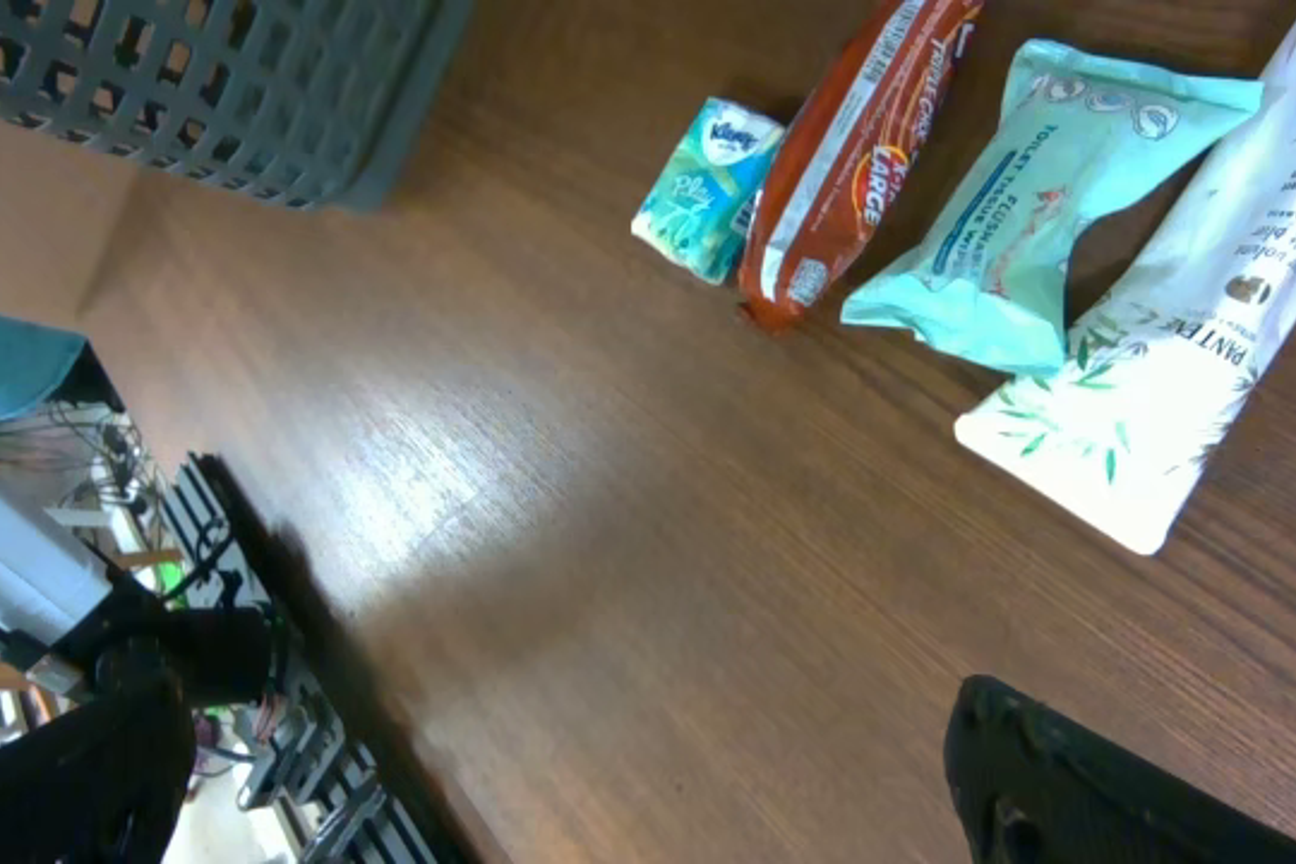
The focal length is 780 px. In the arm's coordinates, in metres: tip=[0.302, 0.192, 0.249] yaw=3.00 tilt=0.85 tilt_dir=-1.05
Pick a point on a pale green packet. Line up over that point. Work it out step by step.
Pale green packet: at (1110, 121)
Spot straight below the gripper: (952, 634)
Gap right in the picture ≈ 0.073 m
Gap up in the picture ≈ 0.171 m
Picture right, in the arm's axes = (cos(yaw), sin(yaw)) = (cos(3.00), sin(3.00)) = (-0.990, 0.141)
Picture up, in the arm's axes = (-sin(yaw), cos(yaw)) = (-0.141, -0.990)
Move = gap right × picture right + gap up × picture up = 0.073 × (-0.990, 0.141) + 0.171 × (-0.141, -0.990) = (-0.096, -0.159) m
New position = tip + move = (0.302, 0.192) + (-0.096, -0.159) = (0.206, 0.033) m
Length of the move = √((-0.096)² + (-0.159)²) = 0.186 m
Lined up before the move (within 0.02 m)? 0.186 ≥ 0.02, so no
